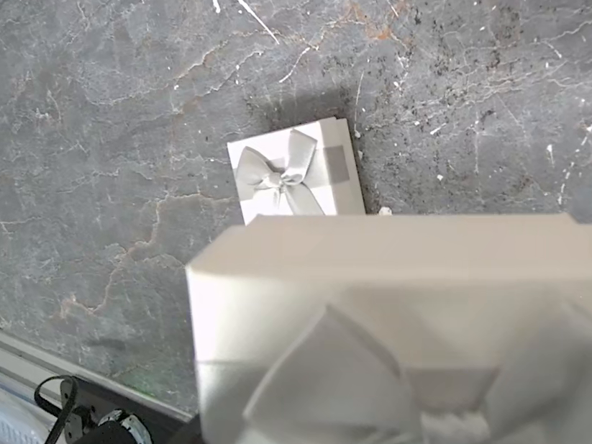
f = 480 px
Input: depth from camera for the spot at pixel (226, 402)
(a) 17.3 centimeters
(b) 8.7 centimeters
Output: (b)
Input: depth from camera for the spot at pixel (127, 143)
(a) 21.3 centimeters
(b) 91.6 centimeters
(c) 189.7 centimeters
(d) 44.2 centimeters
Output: (d)
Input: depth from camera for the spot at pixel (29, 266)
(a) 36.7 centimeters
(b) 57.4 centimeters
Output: (b)
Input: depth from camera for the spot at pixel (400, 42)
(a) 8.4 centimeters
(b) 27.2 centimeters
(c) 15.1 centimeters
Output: (b)
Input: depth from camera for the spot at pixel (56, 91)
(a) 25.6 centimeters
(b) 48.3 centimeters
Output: (b)
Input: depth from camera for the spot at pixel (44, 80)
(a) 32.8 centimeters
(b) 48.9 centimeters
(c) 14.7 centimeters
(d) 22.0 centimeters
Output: (b)
